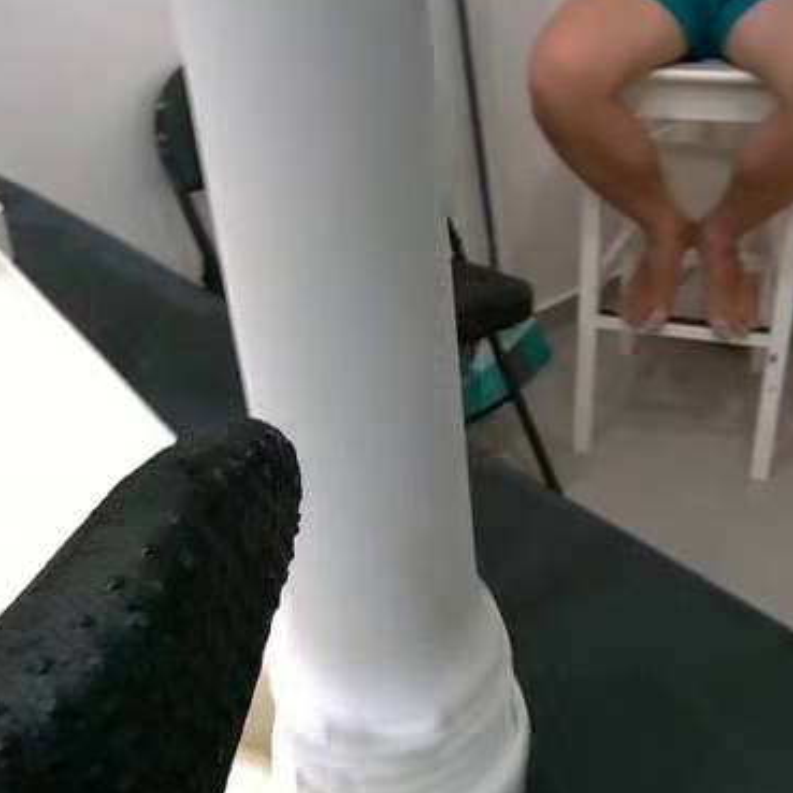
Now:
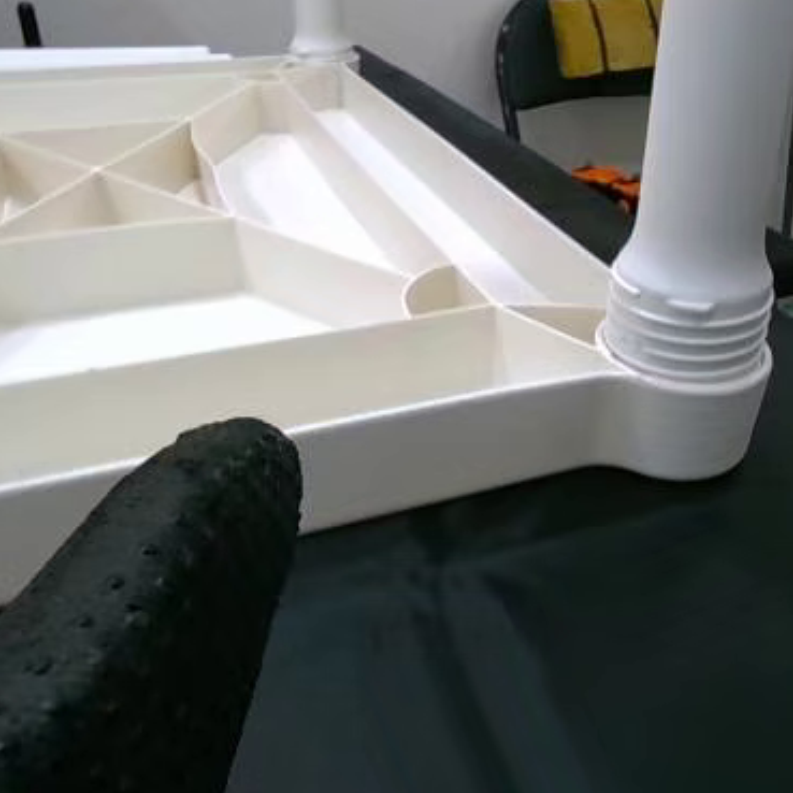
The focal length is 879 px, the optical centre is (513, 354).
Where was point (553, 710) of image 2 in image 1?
out of view
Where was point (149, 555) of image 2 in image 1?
on the gripper
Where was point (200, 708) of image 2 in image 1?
on the gripper
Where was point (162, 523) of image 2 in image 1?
on the gripper
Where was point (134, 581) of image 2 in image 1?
on the gripper
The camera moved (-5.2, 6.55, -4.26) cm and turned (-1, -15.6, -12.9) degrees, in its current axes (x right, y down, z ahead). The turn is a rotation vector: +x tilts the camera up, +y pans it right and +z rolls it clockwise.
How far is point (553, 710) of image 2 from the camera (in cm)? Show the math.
In image 1: out of view, so can't triangulate
Depth ≈ 19.0 cm
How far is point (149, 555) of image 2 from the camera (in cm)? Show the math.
In image 1: it moves with the camera, so can't triangulate
Depth ≈ 6.8 cm
